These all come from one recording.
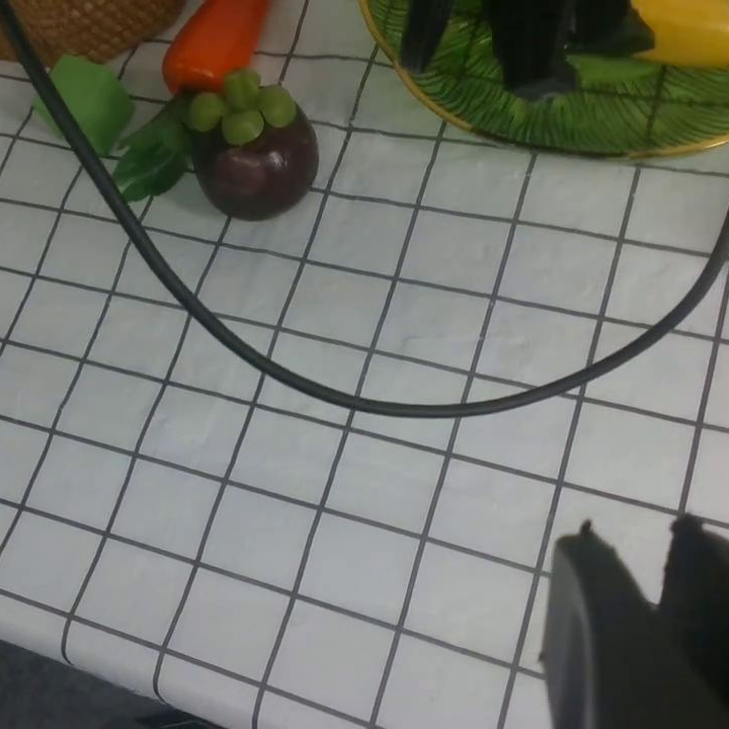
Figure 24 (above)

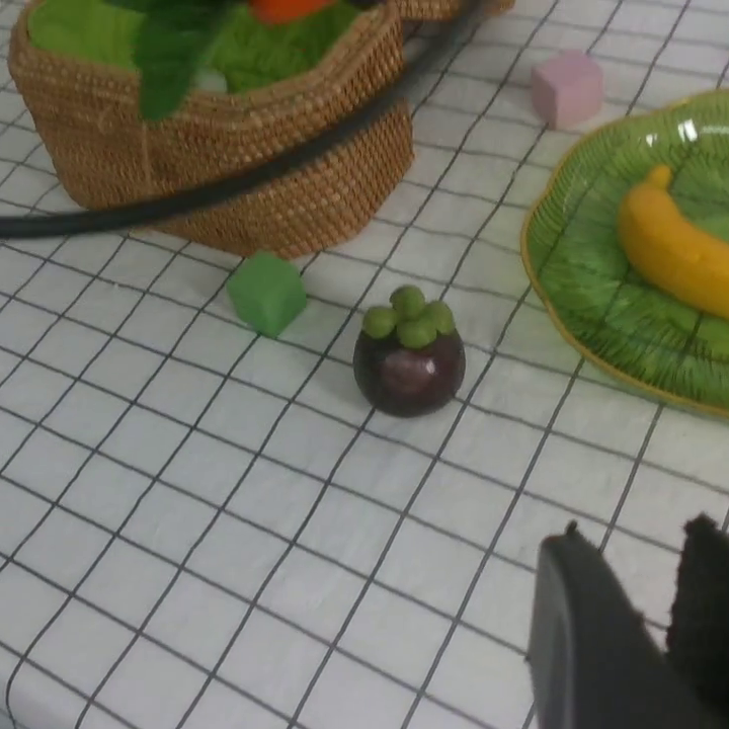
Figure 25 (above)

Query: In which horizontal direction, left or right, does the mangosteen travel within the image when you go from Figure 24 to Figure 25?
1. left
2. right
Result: 2
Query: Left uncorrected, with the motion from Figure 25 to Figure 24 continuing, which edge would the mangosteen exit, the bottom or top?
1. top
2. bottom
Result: 1
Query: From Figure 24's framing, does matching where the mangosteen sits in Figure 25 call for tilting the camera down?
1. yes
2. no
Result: 2
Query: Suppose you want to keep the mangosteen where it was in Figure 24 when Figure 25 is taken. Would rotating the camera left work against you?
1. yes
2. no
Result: 1
